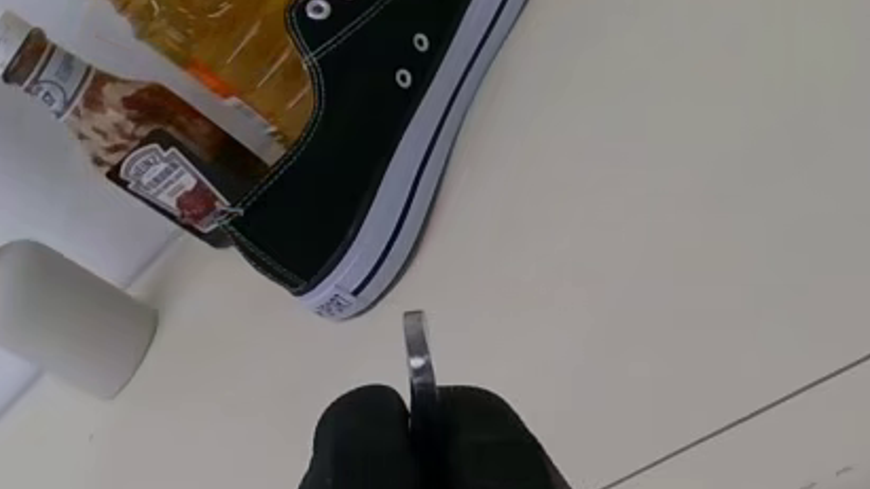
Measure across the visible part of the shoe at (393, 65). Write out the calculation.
Real span ≈ 9.6 cm
Endpoints: (286, 17), (471, 101)
Span in pixels = √((471 − 286)² + (101 − 17)²) = 203 px
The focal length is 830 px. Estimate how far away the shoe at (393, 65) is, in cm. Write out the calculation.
Depth = focal length × real span / span in pixels = 830 × 9.6 / 203 = 39.3 cm
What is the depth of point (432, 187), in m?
0.379
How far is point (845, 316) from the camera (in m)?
0.198
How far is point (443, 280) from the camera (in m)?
0.343
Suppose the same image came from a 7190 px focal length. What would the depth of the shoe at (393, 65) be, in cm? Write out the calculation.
Depth = focal length × real span / span in pixels = 7190 × 9.6 / 203 = 340.0 cm
